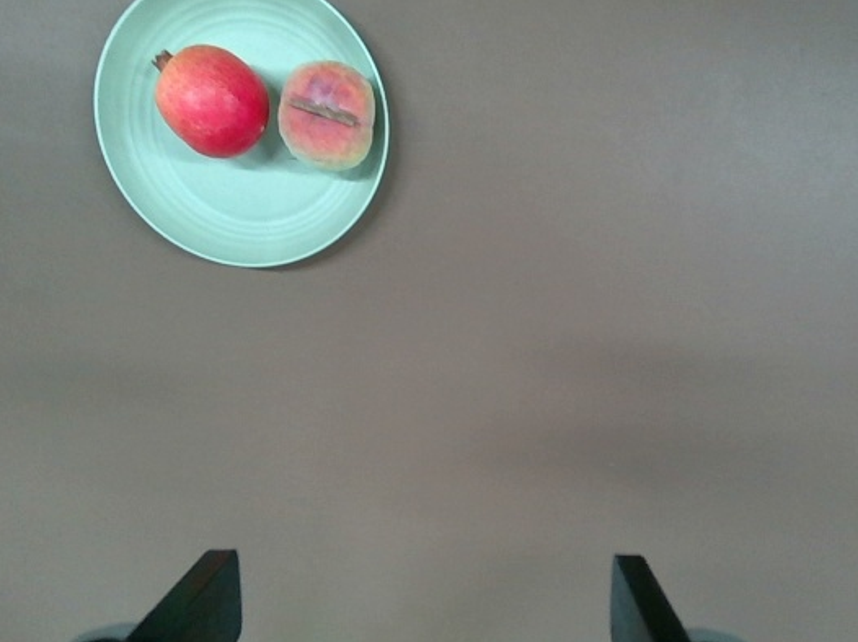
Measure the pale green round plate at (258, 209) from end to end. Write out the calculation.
Physical size ≈ 22.6 cm
Edges: (141, 215), (340, 16)
Apparent size = sqrt((340 - 141)^2 + (215 - 16)^2) = 281 px
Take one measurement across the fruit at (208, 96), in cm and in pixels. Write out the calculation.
Physical size ≈ 7.2 cm
Edges: (174, 131), (243, 62)
Apparent size = sqrt((243 - 174)^2 + (131 - 62)^2) = 98 px
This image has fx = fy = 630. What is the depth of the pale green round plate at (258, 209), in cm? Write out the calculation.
Depth = focal length * physical size / apparent size = 630 * 22.6 / 281 = 50.7 cm
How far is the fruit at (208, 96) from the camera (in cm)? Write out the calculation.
Depth = focal length * physical size / apparent size = 630 * 7.2 / 98 = 46.3 cm
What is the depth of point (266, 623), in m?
0.641
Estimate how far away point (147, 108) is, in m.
0.505
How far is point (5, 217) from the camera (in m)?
0.524
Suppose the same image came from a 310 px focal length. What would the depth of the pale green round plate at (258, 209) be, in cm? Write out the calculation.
Depth = focal length * physical size / apparent size = 310 * 22.6 / 281 = 24.9 cm
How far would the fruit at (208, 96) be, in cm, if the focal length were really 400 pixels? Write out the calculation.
Depth = focal length * physical size / apparent size = 400 * 7.2 / 98 = 29.4 cm
